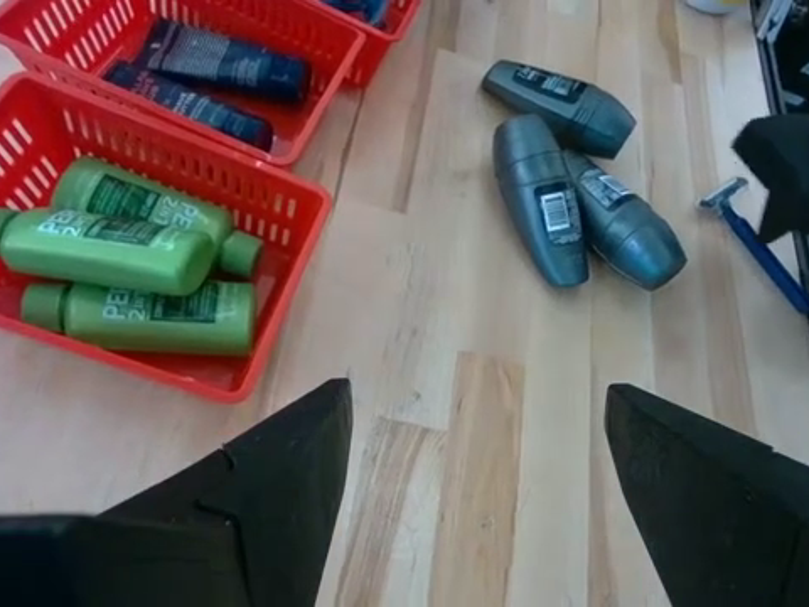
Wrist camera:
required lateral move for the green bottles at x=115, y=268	left
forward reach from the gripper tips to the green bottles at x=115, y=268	5.2in
